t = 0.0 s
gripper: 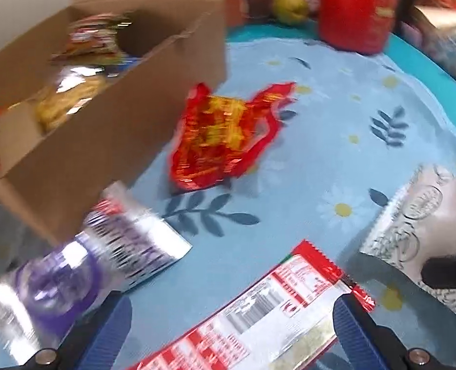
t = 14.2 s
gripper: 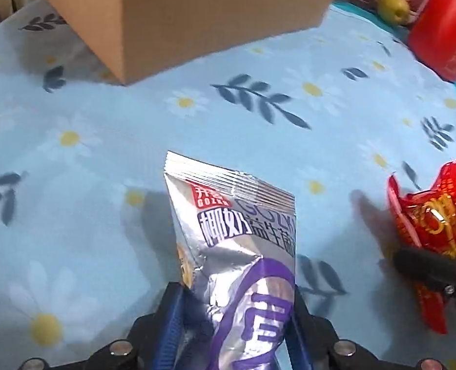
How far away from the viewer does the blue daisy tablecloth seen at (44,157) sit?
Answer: Approximately 14.2 cm
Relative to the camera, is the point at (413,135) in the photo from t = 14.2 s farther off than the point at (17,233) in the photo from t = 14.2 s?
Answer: Yes
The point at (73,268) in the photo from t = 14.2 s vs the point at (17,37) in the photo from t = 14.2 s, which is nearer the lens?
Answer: The point at (73,268) in the photo from t = 14.2 s
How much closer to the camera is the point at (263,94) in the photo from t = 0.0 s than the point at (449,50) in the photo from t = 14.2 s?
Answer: 5.4 cm
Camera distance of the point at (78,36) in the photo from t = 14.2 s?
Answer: Approximately 20.6 cm
